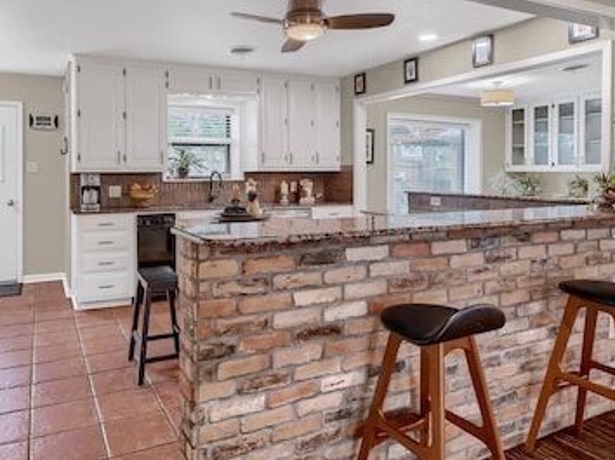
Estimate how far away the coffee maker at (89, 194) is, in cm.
492.2
